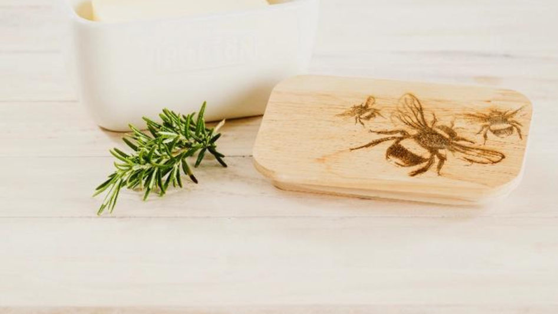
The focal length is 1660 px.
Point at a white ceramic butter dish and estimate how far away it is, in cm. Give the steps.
Location: (188, 43)
Edges: (69, 61), (316, 22)
Size in the image = sqrt((316 - 69)^2 + (61 - 22)^2) = 250 px
Real size ≈ 14.0 cm
Depth = focal length * real size / size in the image = 1660 * 14.0 / 250 = 93.0 cm
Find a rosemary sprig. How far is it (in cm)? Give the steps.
Location: (160, 155)
Edges: (94, 196), (224, 122)
Size in the image = sqrt((224 - 94)^2 + (196 - 122)^2) = 150 px
Real size ≈ 8.0 cm
Depth = focal length * real size / size in the image = 1660 * 8.0 / 150 = 88.5 cm
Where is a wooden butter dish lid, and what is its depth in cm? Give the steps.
Location: (393, 138)
Edges: (260, 134), (525, 144)
Size in the image = sqrt((525 - 260)^2 + (144 - 134)^2) = 265 px
Real size ≈ 14.5 cm
Depth = focal length * real size / size in the image = 1660 * 14.5 / 265 = 90.8 cm
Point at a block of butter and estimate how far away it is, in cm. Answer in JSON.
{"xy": [179, 2], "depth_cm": 95.8}
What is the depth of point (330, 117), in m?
0.919
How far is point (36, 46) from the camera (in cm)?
103.8
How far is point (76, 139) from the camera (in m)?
0.937
